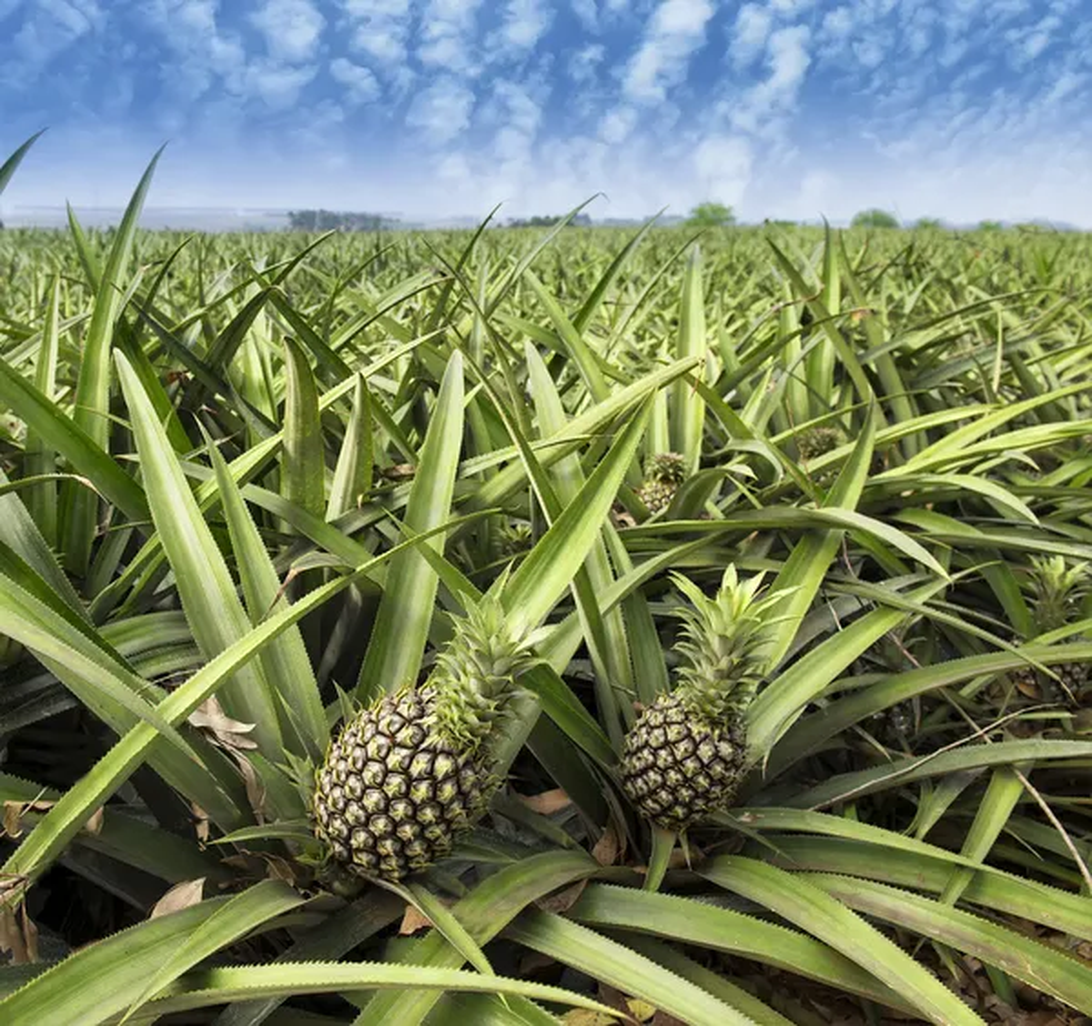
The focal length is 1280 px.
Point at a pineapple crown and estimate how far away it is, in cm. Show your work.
Location: (725, 644)
Edges: (710, 719), (734, 566)
Size in pixels = sqrt((734 - 710)^2 + (719 - 566)^2) = 155 px
Real size: about 14.0 cm
Distance from the camera = focal length * real size / size in pixels = 1280 * 14.0 / 155 = 115.6 cm
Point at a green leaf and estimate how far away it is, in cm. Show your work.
Location: (99, 375)
Edges: (70, 568), (161, 150)
Size in pixels = sqrt((161 - 70)^2 + (568 - 150)^2) = 428 px
Real size: about 53.4 cm
Distance from the camera = focal length * real size / size in pixels = 1280 * 53.4 / 428 = 159.7 cm
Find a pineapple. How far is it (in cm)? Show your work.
Location: (419, 757)
Edges: (346, 866), (503, 623)
Size in pixels = sqrt((503 - 346)^2 + (866 - 623)^2) = 289 px
Real size: about 24.3 cm
Distance from the camera = focal length * real size / size in pixels = 1280 * 24.3 / 289 = 107.6 cm
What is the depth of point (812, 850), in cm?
128.5
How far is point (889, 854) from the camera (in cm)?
128.7
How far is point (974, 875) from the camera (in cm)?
126.6
